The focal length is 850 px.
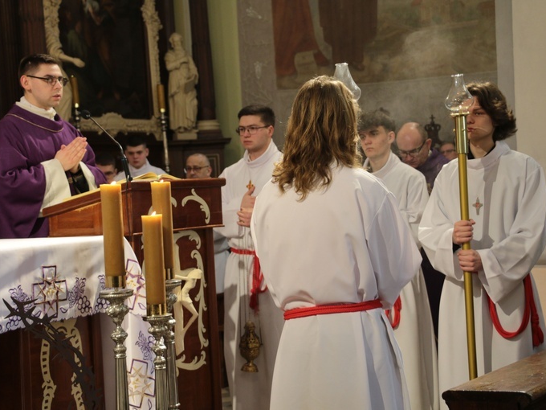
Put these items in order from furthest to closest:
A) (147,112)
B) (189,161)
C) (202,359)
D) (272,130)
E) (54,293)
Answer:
1. (147,112)
2. (189,161)
3. (272,130)
4. (202,359)
5. (54,293)

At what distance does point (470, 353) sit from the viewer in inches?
158

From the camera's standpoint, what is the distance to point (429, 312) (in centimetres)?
511

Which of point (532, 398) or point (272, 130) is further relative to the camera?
point (272, 130)

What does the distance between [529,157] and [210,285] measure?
5.67ft

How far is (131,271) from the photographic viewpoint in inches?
130

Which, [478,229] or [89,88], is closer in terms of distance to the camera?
[478,229]

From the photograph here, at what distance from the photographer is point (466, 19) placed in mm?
9306

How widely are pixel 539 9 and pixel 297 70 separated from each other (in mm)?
3235

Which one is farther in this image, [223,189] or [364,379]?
[223,189]

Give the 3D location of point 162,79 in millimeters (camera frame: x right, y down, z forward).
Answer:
(-1339, -1524, 10346)

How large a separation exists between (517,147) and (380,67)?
2284 mm

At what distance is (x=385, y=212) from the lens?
3121 mm

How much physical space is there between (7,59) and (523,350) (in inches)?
232

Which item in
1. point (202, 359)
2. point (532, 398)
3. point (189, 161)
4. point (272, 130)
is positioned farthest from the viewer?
point (189, 161)

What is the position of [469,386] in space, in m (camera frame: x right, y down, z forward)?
(0.55, 0.51, 2.39)

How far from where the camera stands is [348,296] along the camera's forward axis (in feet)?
10.2

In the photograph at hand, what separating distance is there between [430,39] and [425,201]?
4632mm

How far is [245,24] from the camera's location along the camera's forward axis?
10.6 m

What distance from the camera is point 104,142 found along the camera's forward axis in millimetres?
9414

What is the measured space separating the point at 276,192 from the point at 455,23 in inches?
264

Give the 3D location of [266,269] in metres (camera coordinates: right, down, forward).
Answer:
(-0.02, 0.25, 3.30)

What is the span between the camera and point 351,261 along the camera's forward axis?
3.09 m
